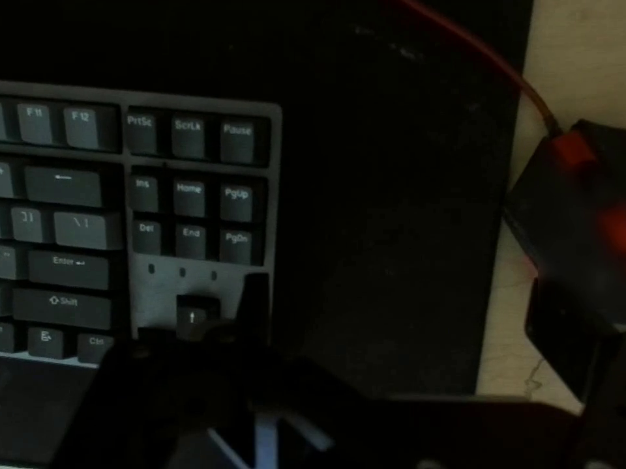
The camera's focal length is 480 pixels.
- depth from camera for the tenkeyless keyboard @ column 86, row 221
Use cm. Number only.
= 19.2
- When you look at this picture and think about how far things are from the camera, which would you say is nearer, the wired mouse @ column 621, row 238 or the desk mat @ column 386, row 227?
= wired mouse
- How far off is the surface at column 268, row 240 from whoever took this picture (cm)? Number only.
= 19.8
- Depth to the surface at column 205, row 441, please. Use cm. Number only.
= 24.9
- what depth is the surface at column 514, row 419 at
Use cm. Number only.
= 9.0
